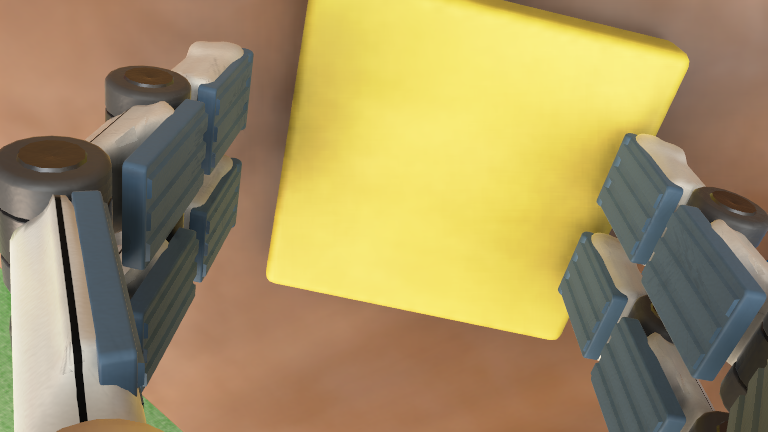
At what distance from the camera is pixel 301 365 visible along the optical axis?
0.729ft

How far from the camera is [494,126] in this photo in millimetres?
158

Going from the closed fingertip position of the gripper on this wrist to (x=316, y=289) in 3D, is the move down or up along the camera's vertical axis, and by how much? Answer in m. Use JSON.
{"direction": "down", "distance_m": 0.024}

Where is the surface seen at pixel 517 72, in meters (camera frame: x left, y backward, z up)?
(-0.031, -0.151, 0.034)

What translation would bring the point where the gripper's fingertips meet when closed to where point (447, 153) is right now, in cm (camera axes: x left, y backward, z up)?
(-0.8, -1.4, 1.4)

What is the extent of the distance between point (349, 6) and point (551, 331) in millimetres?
109

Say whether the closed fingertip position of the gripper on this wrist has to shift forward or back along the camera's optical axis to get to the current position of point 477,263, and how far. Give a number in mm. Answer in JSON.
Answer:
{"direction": "forward", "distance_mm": 30}

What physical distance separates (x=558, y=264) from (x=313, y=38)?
0.089 metres

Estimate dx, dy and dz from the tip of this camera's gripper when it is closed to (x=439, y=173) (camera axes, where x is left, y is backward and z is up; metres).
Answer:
(-0.006, -0.017, 0.009)

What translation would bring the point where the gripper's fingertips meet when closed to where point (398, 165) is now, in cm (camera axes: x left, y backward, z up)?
(0.4, -1.6, 1.1)

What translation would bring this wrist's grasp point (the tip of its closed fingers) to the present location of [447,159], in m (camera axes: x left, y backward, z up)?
(-0.008, -0.015, 0.012)

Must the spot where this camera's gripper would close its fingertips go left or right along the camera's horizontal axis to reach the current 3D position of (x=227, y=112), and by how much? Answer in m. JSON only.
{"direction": "left", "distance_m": 0.041}

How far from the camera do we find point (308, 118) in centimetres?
16.0

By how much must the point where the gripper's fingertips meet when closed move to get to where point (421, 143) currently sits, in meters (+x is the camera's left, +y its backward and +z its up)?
(-0.001, -0.013, 0.016)

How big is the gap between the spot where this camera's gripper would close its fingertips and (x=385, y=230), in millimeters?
28

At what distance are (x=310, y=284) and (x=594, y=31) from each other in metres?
0.101

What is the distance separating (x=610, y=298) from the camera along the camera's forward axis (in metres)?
0.143

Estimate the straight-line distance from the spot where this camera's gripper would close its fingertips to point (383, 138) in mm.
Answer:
23

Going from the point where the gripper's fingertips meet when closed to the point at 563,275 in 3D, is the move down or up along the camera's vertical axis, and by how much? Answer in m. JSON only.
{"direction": "down", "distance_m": 0.019}

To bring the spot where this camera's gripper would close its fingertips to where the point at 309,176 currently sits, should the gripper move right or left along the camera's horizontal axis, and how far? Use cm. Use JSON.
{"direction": "left", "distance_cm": 2.8}
